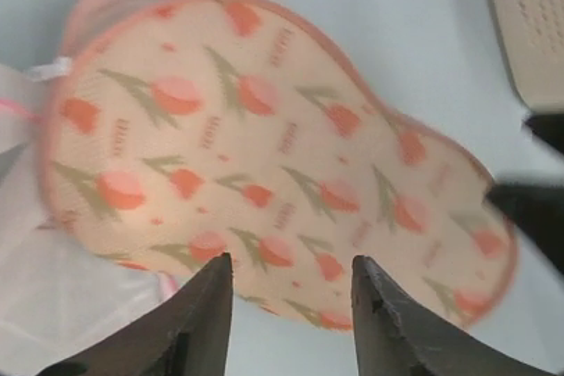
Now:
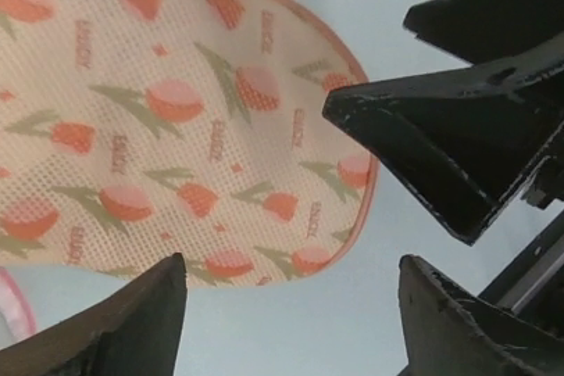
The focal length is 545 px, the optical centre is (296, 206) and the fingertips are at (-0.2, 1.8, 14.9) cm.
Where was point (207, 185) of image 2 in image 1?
[340, 261]
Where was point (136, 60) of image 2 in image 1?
[322, 160]
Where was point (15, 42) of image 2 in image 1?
[243, 125]
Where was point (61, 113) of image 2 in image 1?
[255, 177]
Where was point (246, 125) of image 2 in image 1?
[388, 234]
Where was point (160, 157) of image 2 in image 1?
[313, 229]
